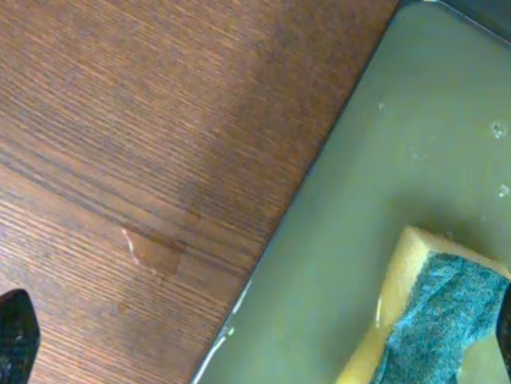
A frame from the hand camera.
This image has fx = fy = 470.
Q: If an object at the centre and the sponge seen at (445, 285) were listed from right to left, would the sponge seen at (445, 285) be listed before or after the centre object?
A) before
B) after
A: A) before
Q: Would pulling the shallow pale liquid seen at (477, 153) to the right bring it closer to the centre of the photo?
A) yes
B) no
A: B) no
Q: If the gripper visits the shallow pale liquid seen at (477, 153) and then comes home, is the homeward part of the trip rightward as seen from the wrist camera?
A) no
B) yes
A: A) no
